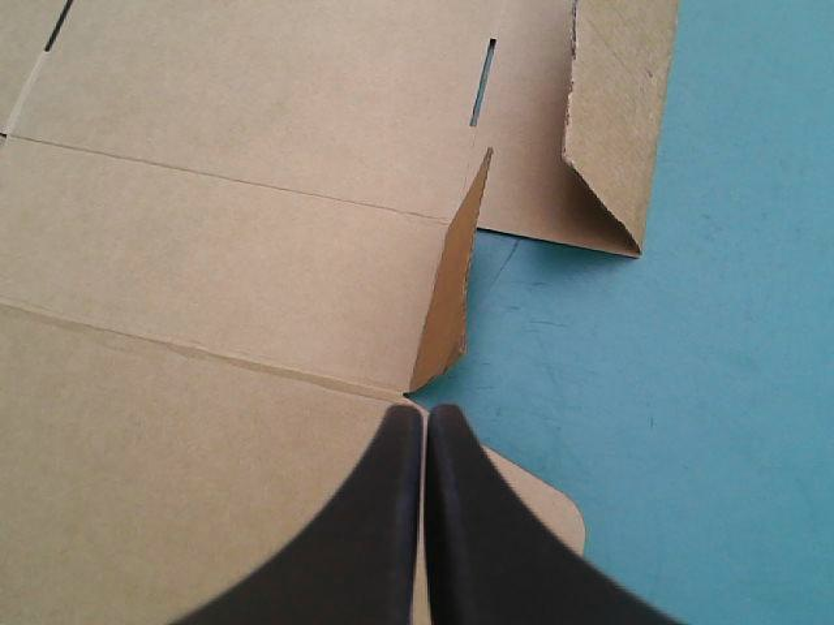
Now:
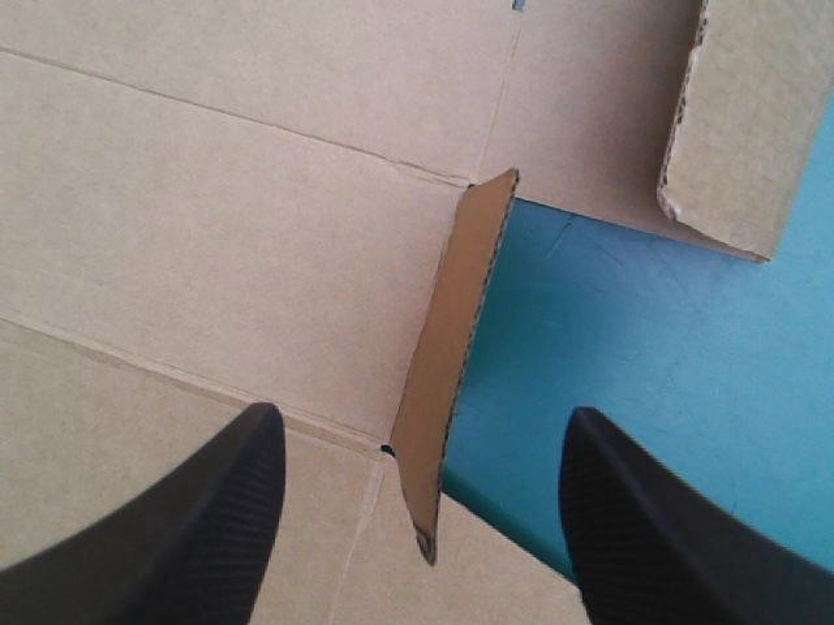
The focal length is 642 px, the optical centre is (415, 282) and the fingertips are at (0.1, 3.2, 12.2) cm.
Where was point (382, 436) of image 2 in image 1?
[403, 386]
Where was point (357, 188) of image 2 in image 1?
[379, 229]
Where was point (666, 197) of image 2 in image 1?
[564, 156]
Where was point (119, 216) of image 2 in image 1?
[212, 257]
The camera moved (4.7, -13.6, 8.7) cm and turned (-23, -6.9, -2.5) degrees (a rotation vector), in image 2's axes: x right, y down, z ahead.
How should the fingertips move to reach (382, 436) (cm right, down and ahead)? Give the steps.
Match in image 1: (403, 386)
Lens distortion: small
With the camera's turn undone = (403, 386) rotated by (23, 6.9, 2.5) degrees = (483, 125)
Parallax in y = 125 − 436 = -311 px
Pixels from centre = 125 − 282 = -157 px
Depth = (focal length × move down − pixels from centre × move ahead) / parallax = (642 × (-13.6) − (-157) × 8.7) / (-311) = (-8731.2 − (-1365.9)) / (-311) = -7365.3 / (-311) = 23.7 cm
Right of the camera = (x − centre x) × depth / focal length = (382 − 415) × 23.7 / 642 = -1.2 cm
Down from the camera = (y − centre y) × depth / focal length = (436 − 282) × 23.7 / 642 = 5.7 cm
From the fingertips = (right, down, depth) − fingertips = (-1.2, 5.7, 23.7) − (0.1, 3.2, 12.2) = (-1.3, 2.5, 11.5) cm
Between the fingers? no
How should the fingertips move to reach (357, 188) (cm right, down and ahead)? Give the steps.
Match in image 1: (379, 229)
Lens distortion: small
With the camera's turn undone = (379, 229) rotated by (23, 6.9, 2.5) degrees = (467, -56)
Parallax in y = -56 − 188 = -244 px
Pixels from centre = -56 − 282 = -338 px
Depth = (focal length × move down − pixels from centre × move ahead) / parallax = (642 × (-13.6) − (-338) × 8.7) / (-244) = (-8731.2 − (-2940.6)) / (-244) = -5790.6 / (-244) = 23.7 cm
Right of the camera = (x − centre x) × depth / focal length = (357 − 415) × 23.7 / 642 = -2.1 cm
Down from the camera = (y − centre y) × depth / focal length = (188 − 282) × 23.7 / 642 = -3.5 cm
From the fingertips = (right, down, depth) − fingertips = (-2.1, -3.5, 23.7) − (0.1, 3.2, 12.2) = (-2.2, -6.7, 11.5) cm
Between the fingers? no
